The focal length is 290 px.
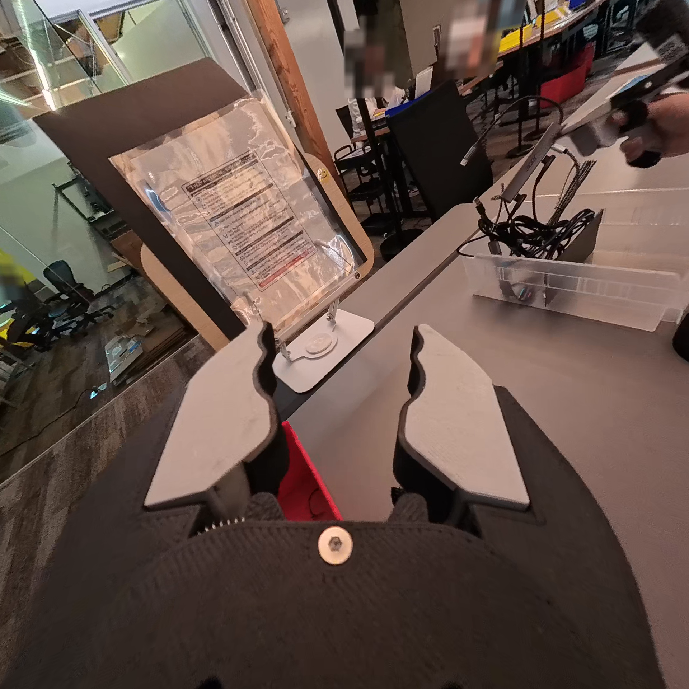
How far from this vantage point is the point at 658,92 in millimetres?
399

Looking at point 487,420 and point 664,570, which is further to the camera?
point 664,570

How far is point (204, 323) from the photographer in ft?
1.42

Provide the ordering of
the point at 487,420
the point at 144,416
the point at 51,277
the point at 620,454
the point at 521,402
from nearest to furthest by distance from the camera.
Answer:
the point at 487,420, the point at 620,454, the point at 521,402, the point at 144,416, the point at 51,277

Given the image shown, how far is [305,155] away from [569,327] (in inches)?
20.13

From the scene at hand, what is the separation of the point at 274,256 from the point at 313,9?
19.105 feet

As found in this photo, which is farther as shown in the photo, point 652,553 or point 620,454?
point 620,454

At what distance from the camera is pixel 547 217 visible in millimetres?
667

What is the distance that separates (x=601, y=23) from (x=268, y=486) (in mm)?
6590

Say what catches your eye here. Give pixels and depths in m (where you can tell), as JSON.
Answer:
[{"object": "hub", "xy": [529, 168], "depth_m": 0.456}, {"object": "red bin", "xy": [305, 481]}, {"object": "grey table", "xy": [559, 391], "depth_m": 0.383}, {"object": "clear bin", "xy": [559, 290]}, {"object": "clear stand", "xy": [238, 223]}]

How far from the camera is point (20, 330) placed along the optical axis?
13.724 ft

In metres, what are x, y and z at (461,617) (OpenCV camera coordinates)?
(0.017, 0.040, 0.042)

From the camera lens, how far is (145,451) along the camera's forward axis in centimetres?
7.0

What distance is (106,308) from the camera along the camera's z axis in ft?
14.67

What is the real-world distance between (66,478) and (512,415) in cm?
276.3

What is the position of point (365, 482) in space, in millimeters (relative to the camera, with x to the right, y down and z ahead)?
(28, 187, 393)

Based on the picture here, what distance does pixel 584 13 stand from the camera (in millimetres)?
2917

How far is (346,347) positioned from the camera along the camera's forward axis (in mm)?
606
